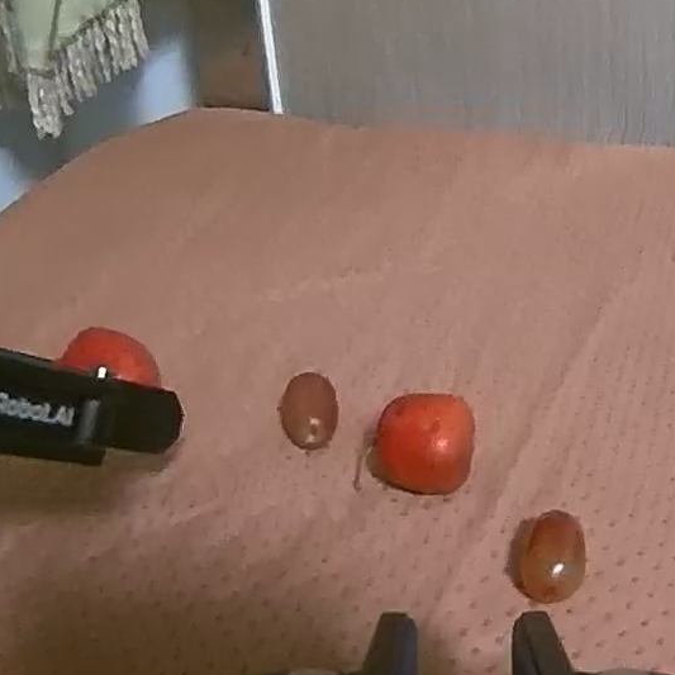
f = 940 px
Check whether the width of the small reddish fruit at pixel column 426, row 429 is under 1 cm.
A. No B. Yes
A
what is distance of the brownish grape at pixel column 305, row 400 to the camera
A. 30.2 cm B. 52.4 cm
A
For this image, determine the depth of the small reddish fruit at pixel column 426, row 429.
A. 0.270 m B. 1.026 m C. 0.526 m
A
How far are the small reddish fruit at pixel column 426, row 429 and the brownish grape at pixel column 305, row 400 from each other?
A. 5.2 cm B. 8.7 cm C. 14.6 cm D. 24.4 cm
A
